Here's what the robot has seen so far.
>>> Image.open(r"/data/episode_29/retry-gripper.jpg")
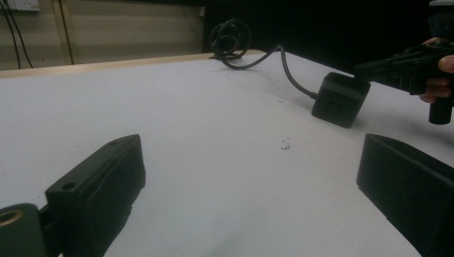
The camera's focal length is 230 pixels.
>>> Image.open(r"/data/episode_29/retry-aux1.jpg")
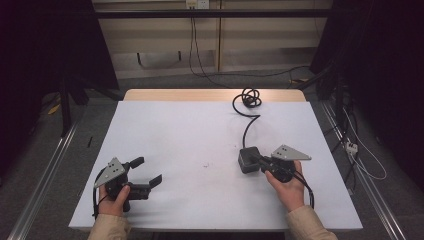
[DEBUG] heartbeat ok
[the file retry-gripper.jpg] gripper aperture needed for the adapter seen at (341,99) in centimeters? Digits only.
5.7
